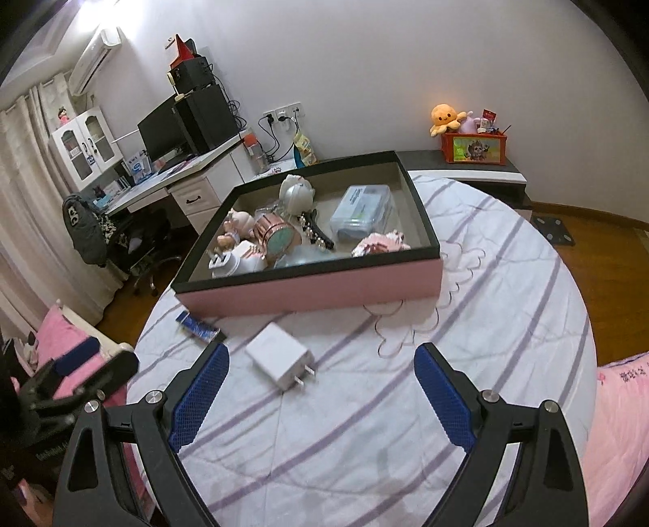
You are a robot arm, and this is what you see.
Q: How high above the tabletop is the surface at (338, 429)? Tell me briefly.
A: Its height is 0.0 cm.
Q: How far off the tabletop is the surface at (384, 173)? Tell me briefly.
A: It's 2.4 cm up.
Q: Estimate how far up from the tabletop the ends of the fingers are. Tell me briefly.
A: The tips are 7.3 cm up.
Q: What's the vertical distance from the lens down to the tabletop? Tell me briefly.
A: It's 18.7 cm up.
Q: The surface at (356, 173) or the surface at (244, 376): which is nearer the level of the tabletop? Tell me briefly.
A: It's the surface at (244, 376).
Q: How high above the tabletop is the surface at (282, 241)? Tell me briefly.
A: Its height is 3.0 cm.
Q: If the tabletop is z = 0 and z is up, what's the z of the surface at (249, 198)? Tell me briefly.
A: It's 2.9 cm up.
